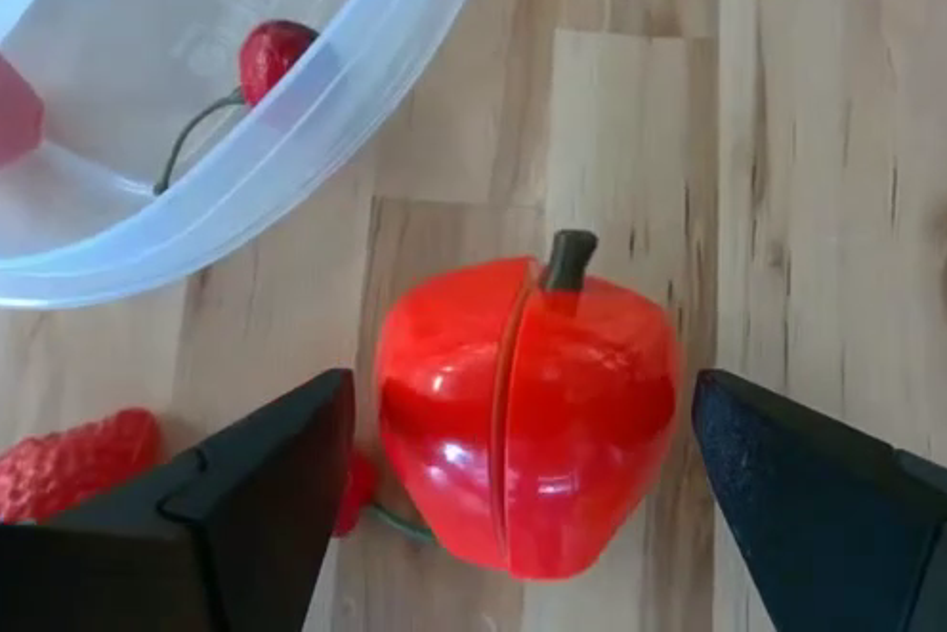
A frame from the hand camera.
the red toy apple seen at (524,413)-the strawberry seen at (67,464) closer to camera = red toy apple
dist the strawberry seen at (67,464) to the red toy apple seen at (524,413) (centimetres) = 9.3
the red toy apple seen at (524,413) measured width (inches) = 2.2
